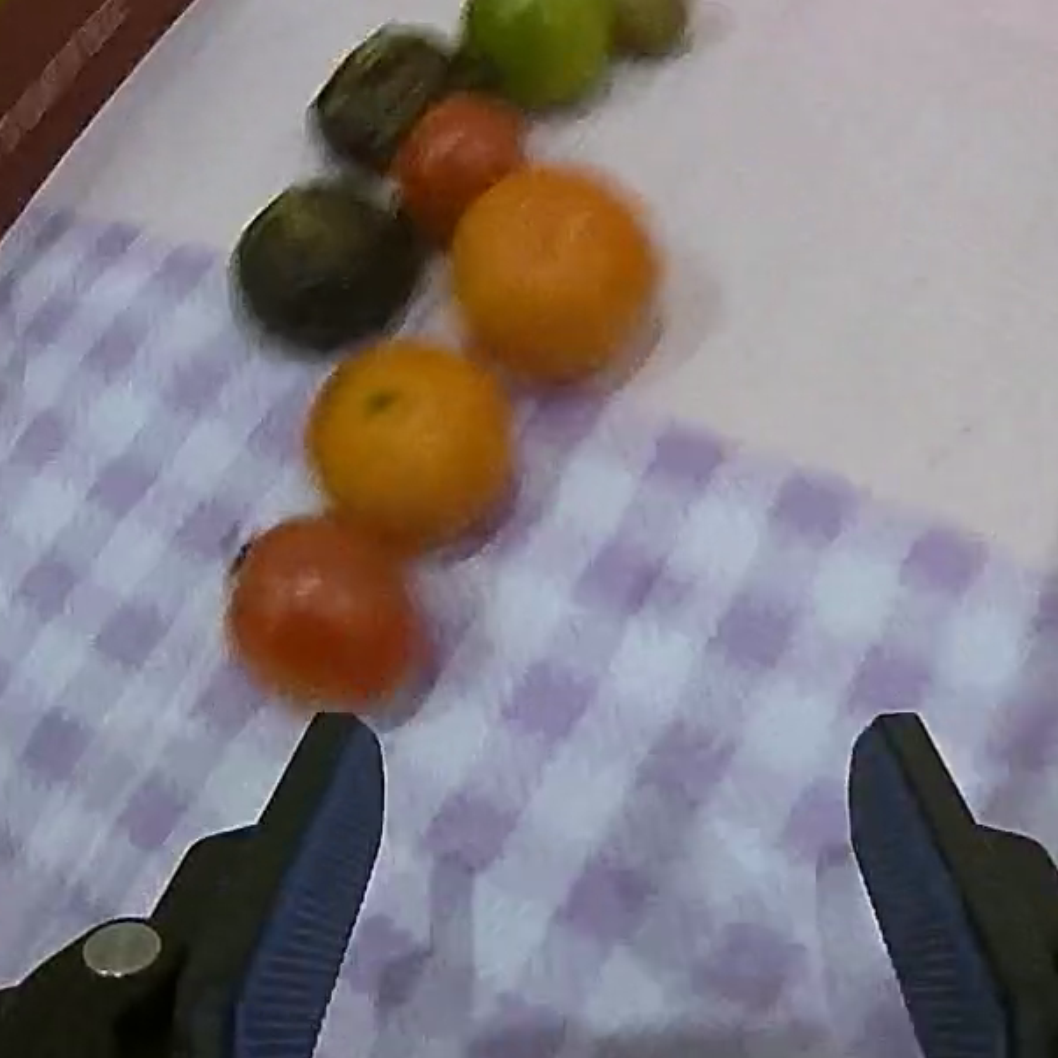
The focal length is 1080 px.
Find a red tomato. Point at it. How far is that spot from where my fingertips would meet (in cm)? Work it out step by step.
Where the fingertips would meet: pixel (624, 752), depth ~ 12.9 cm
Red tomato: pixel (321, 609), depth ~ 16.4 cm
Ahead = object depth - fingertip depth = 16.4 - 12.9 = 3.5 cm
Right of the fingertips ~ -4.7 cm
Down from the fingertips ~ -1.2 cm
Straight-line distance = sqrt(ahead**2 + right**2 + down**2) = sqrt(3.5**2 + (-4.7)**2 + (-1.2)**2) = 6.0 cm
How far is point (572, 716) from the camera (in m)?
0.178
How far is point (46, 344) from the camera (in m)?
0.228
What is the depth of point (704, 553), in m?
0.191
